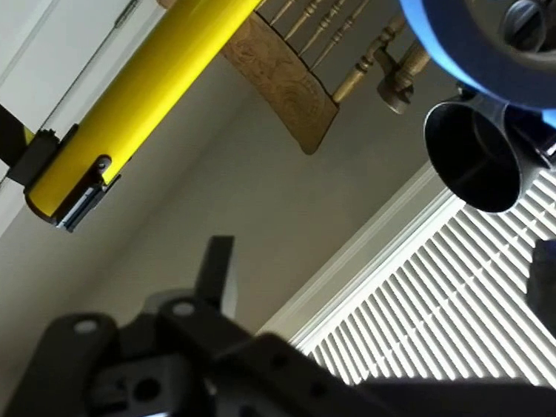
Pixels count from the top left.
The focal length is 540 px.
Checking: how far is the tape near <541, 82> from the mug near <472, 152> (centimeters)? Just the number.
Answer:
20.9
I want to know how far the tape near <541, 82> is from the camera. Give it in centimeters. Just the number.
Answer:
18.1
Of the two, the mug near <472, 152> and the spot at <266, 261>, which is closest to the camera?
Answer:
mug near <472, 152>
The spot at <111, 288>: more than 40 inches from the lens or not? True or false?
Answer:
True.
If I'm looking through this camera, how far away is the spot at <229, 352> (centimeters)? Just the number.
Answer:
9.3
